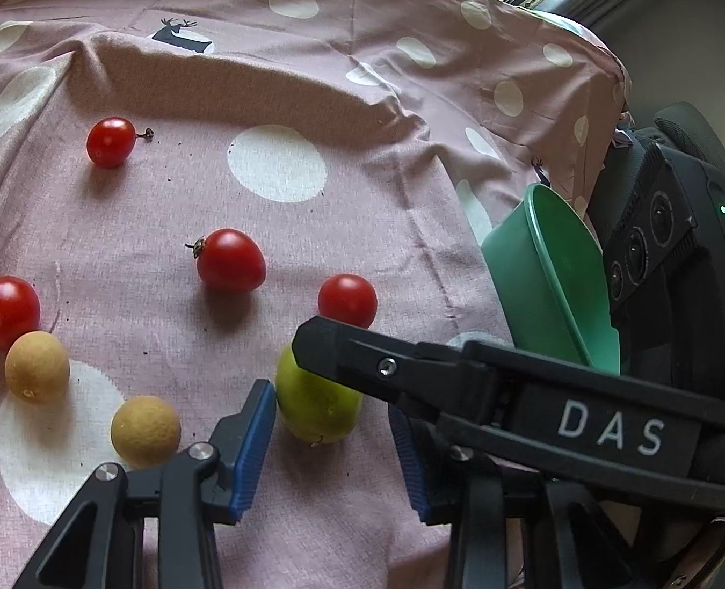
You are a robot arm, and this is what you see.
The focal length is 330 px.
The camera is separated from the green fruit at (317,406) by 4 in.
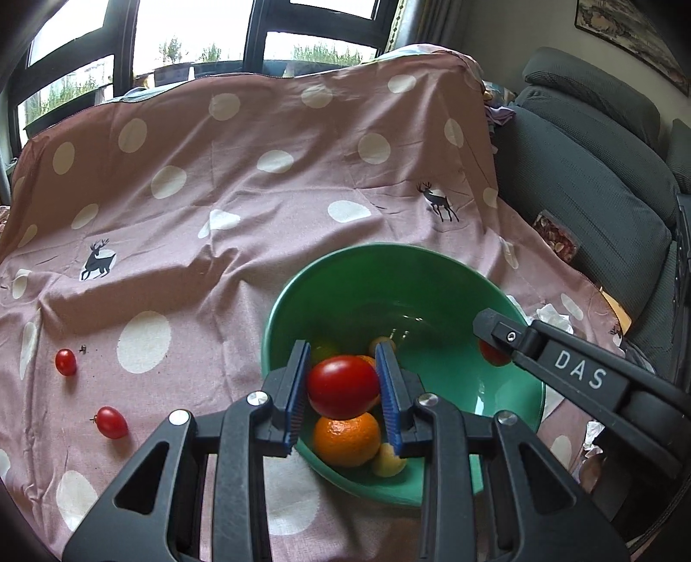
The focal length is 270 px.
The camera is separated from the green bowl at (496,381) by 8 in.
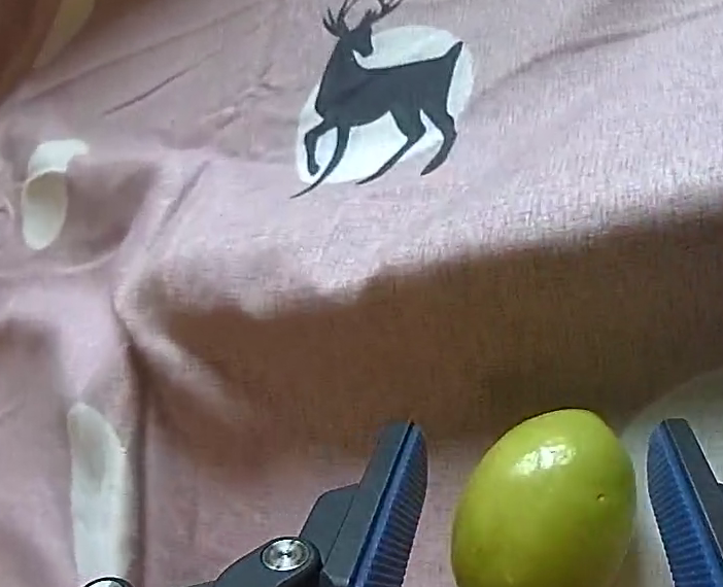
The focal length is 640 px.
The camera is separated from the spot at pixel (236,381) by 7 in.
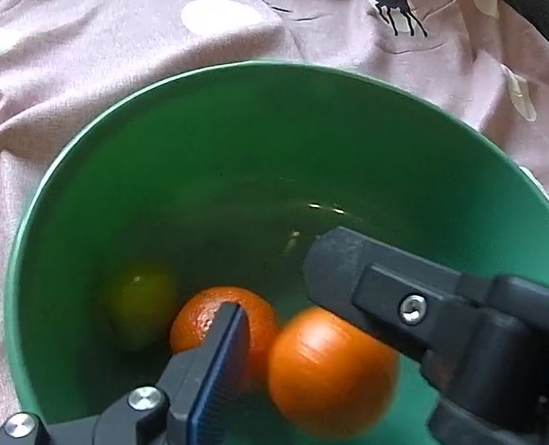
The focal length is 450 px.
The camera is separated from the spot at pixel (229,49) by 11 in.
